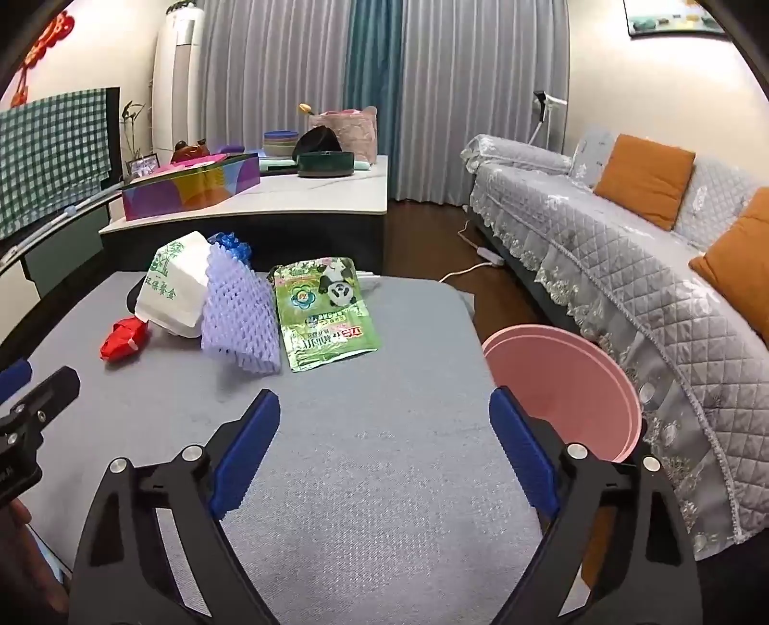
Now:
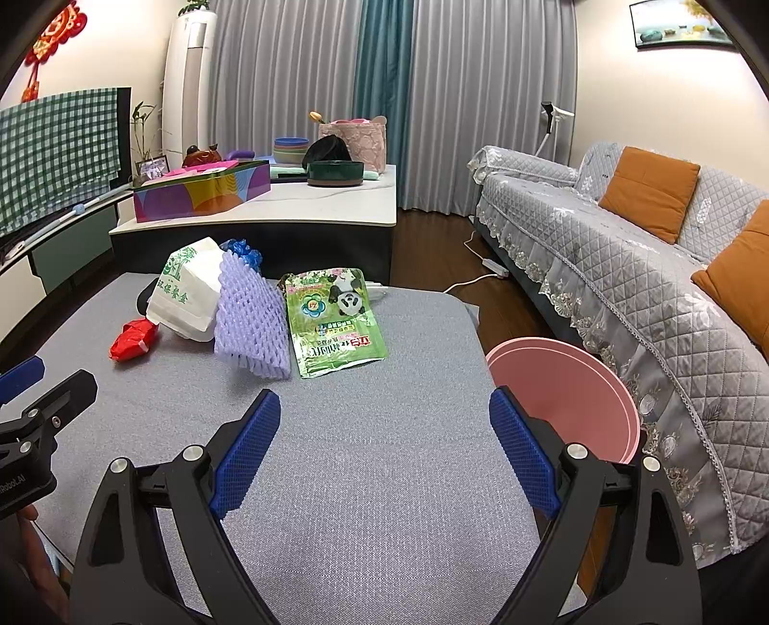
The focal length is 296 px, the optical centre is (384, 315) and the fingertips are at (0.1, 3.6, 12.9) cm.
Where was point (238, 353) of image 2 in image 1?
[226, 347]
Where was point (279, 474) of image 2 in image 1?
[270, 472]
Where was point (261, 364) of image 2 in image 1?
[250, 358]
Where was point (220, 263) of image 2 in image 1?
[208, 256]
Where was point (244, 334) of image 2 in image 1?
[232, 328]
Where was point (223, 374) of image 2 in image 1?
[212, 370]
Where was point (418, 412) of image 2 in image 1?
[412, 405]
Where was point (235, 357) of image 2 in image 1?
[223, 353]
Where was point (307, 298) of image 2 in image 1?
[297, 289]
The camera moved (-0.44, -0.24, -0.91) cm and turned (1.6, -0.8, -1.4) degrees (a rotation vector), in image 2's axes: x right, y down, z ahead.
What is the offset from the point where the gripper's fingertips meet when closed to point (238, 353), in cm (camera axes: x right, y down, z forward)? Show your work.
Same point in image 1: (226, 347)
Lens distortion: too large to triangulate
Estimated depth ≈ 23.3 cm
Right of the camera ≈ -12.6 cm
Down from the camera ≈ 3.2 cm
Offset = (right, down, depth) - fingertips = (-12.6, 3.2, 23.3) - (0.1, 3.6, 12.9) = (-12.7, -0.4, 10.4) cm
Between the fingers? no
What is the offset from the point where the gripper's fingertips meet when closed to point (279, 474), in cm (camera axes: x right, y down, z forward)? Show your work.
Same point in image 1: (270, 472)
Lens distortion: too large to triangulate
Estimated depth ≈ 19.1 cm
Right of the camera ≈ -8.0 cm
Down from the camera ≈ 12.0 cm
Offset = (right, down, depth) - fingertips = (-8.0, 12.0, 19.1) - (0.1, 3.6, 12.9) = (-8.1, 8.4, 6.2) cm
Between the fingers? no
